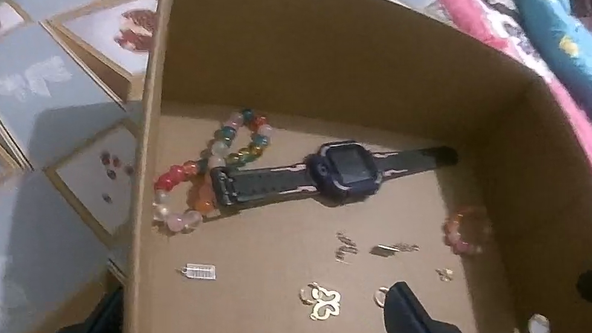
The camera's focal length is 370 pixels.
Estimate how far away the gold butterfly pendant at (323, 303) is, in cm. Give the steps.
Actual span ≈ 2.3 cm
Opposite edges: (314, 282), (329, 318)
Apparent span = √((329 − 314)² + (318 − 282)²) = 39 px
Distance = focal length × actual span / apparent span = 370 × 2.3 / 39 = 21.8 cm
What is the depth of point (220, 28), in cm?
20.2
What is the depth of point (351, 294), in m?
0.21
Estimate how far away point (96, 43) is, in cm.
25.6
